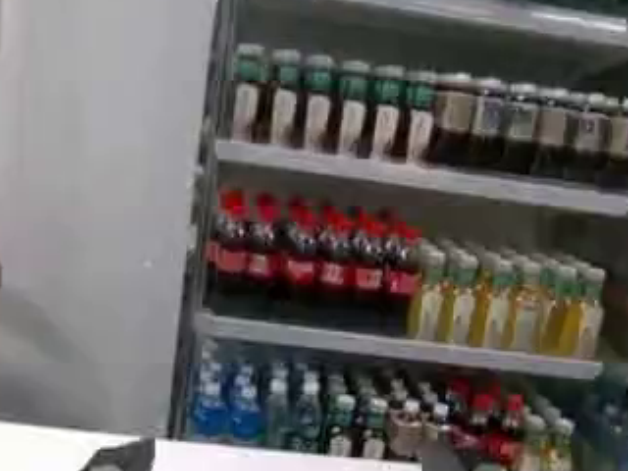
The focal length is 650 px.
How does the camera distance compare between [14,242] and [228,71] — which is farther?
[14,242]

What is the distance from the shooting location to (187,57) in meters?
1.811

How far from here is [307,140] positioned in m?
1.362

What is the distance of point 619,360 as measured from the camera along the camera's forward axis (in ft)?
4.712

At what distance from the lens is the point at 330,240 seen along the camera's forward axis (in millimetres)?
1378

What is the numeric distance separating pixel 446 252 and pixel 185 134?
2.678 ft

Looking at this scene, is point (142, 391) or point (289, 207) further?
point (142, 391)

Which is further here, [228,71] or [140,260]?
[140,260]

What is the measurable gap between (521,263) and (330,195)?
19.84 inches

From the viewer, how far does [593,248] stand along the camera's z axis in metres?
1.583

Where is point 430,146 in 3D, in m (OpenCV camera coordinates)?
(0.243, -0.186, 1.428)

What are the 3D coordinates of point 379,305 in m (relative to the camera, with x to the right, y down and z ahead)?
(0.139, 0.153, 1.423)

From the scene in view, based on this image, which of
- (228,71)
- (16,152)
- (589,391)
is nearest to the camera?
(228,71)

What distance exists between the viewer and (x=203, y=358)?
60.03 inches

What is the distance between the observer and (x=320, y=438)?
141.0cm

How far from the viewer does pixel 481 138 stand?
56.18 inches

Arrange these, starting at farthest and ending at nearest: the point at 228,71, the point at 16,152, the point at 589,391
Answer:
the point at 16,152 > the point at 589,391 > the point at 228,71

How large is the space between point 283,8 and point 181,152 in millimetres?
533

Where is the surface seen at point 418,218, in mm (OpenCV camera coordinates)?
(271, -41, 1757)

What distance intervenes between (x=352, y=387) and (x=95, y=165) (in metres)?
0.949

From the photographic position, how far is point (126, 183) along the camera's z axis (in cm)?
182.8

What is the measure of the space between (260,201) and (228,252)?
0.200 metres

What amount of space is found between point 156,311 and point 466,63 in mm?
1075
